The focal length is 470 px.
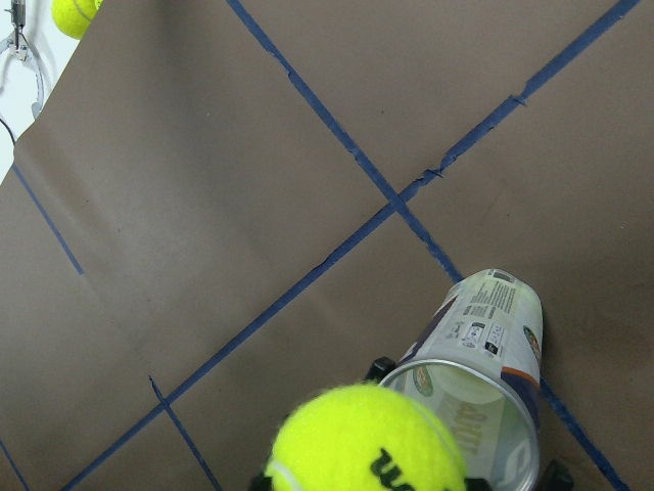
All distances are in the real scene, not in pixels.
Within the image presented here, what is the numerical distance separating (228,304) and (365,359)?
168 mm

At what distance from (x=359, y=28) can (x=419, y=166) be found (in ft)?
0.43

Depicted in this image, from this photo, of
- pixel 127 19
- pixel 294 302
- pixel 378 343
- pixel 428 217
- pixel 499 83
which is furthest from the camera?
pixel 127 19

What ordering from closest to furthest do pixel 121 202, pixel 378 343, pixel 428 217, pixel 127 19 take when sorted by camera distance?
pixel 428 217, pixel 378 343, pixel 127 19, pixel 121 202

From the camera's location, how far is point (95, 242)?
613 millimetres

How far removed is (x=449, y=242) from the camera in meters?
0.41

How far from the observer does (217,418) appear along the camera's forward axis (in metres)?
0.56

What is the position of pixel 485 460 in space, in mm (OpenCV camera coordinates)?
(73, 101, 219)

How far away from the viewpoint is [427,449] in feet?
0.42

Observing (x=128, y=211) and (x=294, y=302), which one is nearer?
(x=294, y=302)

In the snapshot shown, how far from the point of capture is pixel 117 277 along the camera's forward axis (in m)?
0.60

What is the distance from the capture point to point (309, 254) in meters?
0.47

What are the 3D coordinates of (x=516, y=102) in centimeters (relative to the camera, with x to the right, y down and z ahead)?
(14.6, -10.9, 36.5)

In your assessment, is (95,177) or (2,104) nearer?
(95,177)

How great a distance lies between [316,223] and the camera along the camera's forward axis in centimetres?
46.1

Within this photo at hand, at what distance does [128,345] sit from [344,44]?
457 mm

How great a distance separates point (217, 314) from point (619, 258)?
39.7cm

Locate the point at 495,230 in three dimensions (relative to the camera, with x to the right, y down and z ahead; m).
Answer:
(0.137, -0.011, 0.387)

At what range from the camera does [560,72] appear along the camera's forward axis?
1.145 ft

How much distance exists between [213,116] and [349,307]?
245mm

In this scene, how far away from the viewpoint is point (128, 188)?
57.1 centimetres

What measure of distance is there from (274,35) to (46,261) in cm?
46.6

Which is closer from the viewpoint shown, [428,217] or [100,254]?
[428,217]
